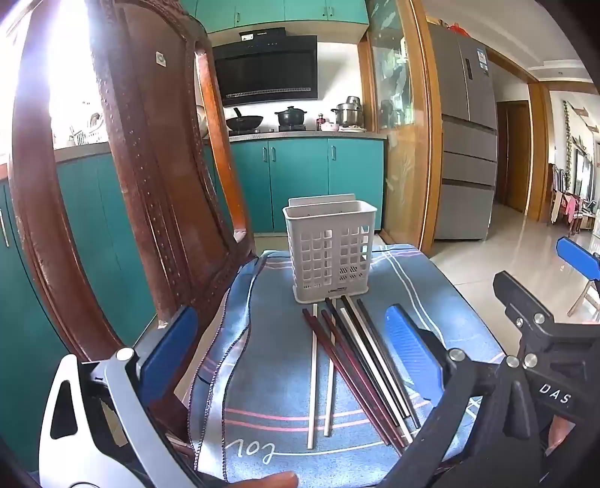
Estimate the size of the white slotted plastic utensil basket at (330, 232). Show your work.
Real size ≈ 18.7 cm
Edges: (328, 196), (337, 297)
Apparent size = √((337 - 328)² + (297 - 196)²) = 101 px
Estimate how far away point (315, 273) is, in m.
0.372
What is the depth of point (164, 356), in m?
0.070
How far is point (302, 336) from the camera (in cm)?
32.3
